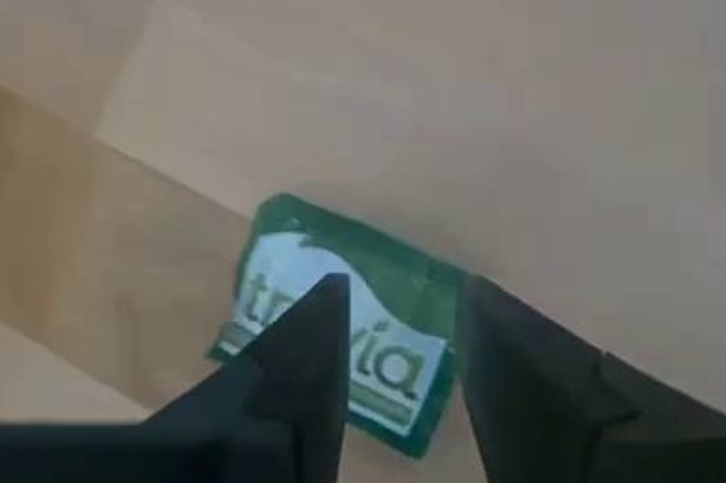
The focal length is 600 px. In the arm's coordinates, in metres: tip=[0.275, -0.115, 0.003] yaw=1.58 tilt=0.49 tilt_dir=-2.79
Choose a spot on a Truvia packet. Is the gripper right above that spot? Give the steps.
Truvia packet: at (307, 244)
Where the gripper would land: (410, 308)
Offset right in the image ≈ -0.020 m
Offset up in the image ≈ 0.012 m
Image right, in the arm's axes = (cos(yaw), sin(yaw)) = (cos(1.58), sin(1.58)) = (-0.009, 1.000)
Image up, in the arm's axes = (-sin(yaw), cos(yaw)) = (-1.000, -0.009)
Move = offset right * image right + offset up * image up = -0.020 * (-0.009, 1.000) + 0.012 * (-1.000, -0.009) = (-0.012, -0.020) m
Goal = tip + move = (0.275, -0.115) + (-0.012, -0.020) = (0.263, -0.135) m
Length of the move = sqrt((-0.012)^2 + (-0.020)^2) = 0.023 m
Lined up (within 0.02 m)? 0.023 >= 0.02, so no
